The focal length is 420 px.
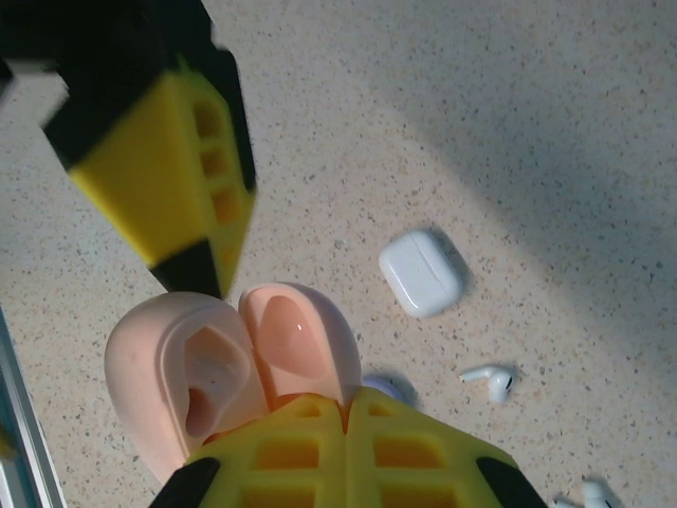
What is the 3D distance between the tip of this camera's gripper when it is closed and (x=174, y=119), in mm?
78

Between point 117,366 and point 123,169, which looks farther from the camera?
point 123,169

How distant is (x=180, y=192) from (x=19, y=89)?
491 mm

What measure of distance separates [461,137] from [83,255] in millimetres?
343

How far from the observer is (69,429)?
1.066ft

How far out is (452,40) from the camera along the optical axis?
353mm

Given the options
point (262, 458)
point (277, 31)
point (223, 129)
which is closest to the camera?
point (262, 458)

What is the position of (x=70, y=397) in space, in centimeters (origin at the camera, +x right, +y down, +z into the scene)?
(-21.9, 11.3, 33.2)

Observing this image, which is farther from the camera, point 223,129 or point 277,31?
point 277,31

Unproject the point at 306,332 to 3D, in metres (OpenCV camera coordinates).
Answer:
(-0.007, 0.015, 0.081)

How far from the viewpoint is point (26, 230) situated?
0.390 meters

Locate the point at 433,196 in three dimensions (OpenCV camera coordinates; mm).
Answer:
(72, -48, 318)

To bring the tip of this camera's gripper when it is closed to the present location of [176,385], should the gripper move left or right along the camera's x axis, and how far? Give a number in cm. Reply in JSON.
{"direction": "left", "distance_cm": 3.0}

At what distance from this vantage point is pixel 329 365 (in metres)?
0.080

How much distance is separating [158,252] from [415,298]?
199 millimetres

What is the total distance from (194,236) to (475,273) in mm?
231

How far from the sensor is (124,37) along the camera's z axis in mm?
89

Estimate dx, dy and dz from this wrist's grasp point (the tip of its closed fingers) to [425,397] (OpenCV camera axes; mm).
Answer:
(57, 60, 187)

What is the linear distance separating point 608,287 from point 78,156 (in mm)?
304

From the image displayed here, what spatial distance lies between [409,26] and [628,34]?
6.82 inches

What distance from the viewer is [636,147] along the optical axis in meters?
0.297

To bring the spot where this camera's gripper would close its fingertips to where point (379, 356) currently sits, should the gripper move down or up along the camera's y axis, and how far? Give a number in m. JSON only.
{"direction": "down", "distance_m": 0.035}

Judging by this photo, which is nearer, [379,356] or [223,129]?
[223,129]

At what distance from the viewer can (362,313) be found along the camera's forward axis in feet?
0.998

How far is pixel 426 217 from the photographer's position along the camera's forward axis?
12.39 inches

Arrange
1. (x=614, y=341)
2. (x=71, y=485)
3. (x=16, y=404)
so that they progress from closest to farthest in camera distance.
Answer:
1. (x=614, y=341)
2. (x=71, y=485)
3. (x=16, y=404)

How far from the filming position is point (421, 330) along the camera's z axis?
29.2cm
